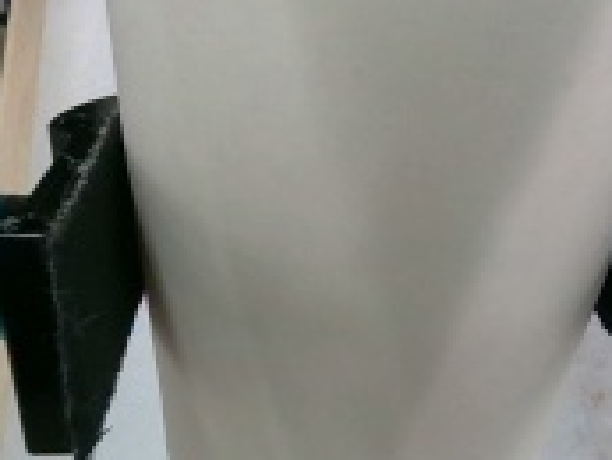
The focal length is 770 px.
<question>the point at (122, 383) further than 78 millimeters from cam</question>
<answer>yes</answer>
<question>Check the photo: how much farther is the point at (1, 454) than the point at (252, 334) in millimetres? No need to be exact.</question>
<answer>Just about 103 millimeters.</answer>
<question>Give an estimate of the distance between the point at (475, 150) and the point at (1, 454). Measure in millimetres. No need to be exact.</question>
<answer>About 159 millimeters, straight-line.</answer>
